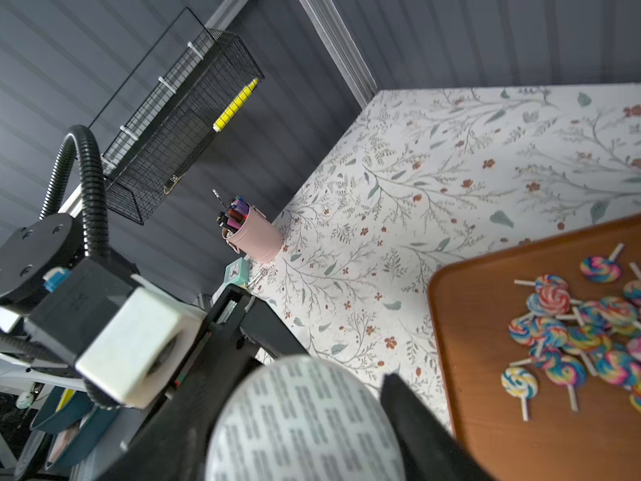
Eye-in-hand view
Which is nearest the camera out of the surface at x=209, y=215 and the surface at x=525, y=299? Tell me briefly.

Closer: the surface at x=525, y=299

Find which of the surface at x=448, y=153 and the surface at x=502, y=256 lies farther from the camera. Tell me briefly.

My answer is the surface at x=448, y=153.

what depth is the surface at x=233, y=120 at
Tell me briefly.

Approximately 25.1 in.

